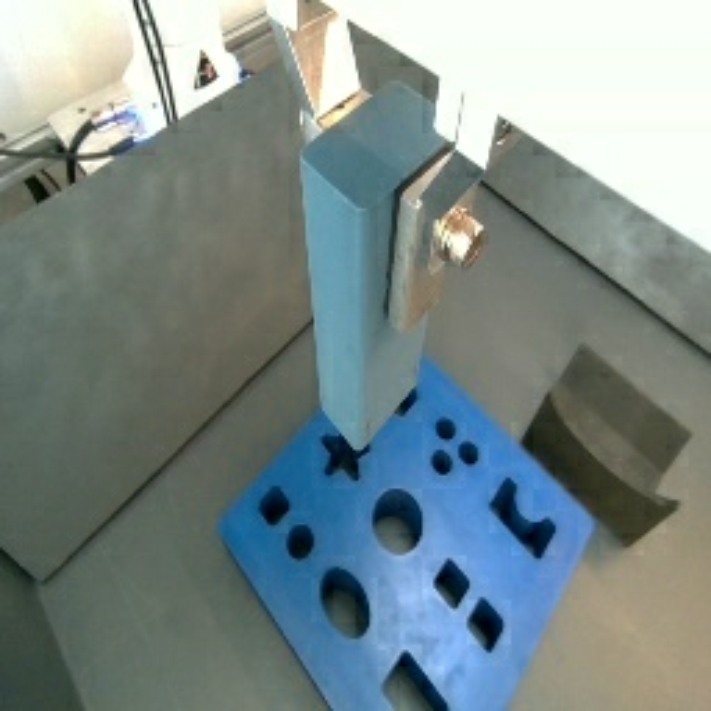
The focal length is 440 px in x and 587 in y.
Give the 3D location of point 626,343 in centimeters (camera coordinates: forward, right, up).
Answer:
(51.8, 33.5, 1.4)

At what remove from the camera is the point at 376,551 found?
0.35 metres

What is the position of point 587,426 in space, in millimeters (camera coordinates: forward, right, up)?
(463, 258, -55)

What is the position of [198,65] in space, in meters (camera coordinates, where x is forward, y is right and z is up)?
(0.547, -0.188, 0.279)

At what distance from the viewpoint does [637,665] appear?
0.36 metres

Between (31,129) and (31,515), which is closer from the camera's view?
(31,515)

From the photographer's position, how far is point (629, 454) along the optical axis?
446 mm

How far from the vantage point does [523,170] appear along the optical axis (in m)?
0.61

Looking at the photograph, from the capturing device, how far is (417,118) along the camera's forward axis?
129 millimetres

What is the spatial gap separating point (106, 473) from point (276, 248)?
240mm

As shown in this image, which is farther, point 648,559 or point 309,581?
point 648,559

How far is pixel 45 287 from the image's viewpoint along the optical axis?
0.36 meters

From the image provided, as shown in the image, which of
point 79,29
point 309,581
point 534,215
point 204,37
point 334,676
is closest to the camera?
point 334,676

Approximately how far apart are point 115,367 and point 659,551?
1.725 feet

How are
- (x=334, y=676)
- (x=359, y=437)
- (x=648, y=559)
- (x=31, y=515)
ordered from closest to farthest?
(x=359, y=437)
(x=334, y=676)
(x=31, y=515)
(x=648, y=559)

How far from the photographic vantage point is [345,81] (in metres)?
0.13

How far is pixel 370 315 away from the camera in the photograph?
0.14 m

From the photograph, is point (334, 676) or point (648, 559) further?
point (648, 559)

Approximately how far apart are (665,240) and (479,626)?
419 millimetres

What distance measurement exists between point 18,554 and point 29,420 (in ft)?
0.29

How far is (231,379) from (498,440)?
0.28 m

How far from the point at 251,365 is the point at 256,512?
0.492ft

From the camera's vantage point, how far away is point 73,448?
1.258 feet
